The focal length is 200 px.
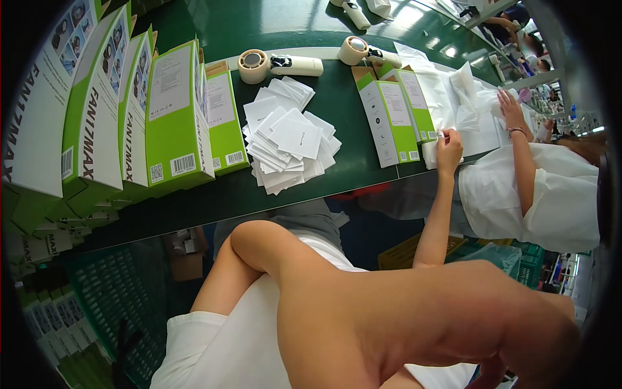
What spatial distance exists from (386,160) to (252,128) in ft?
0.840

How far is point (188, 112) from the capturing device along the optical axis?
15.8 centimetres

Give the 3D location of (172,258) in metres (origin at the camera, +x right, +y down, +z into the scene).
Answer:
(-0.726, 0.307, 0.846)

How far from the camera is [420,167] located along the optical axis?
1.364 ft

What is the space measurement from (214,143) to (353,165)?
0.861ft

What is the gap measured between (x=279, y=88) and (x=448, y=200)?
428 millimetres

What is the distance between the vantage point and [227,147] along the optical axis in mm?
278

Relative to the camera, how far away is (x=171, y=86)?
15.1 centimetres

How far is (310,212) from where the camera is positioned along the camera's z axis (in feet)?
1.736

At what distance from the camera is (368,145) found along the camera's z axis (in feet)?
1.281

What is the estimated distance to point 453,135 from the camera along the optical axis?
35.7 centimetres

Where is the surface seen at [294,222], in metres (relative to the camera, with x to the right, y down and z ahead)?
(-0.039, 0.057, 0.515)

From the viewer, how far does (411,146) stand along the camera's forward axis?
0.345 meters

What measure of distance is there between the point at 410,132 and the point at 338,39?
11.59 inches

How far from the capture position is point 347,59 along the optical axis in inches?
14.01

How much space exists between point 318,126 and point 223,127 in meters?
0.167

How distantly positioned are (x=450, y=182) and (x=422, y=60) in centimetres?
37.3

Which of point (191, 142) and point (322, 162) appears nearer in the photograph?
point (191, 142)

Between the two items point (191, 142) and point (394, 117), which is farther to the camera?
point (394, 117)

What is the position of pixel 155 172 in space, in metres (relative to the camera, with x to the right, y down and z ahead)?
(-0.149, -0.026, 0.150)
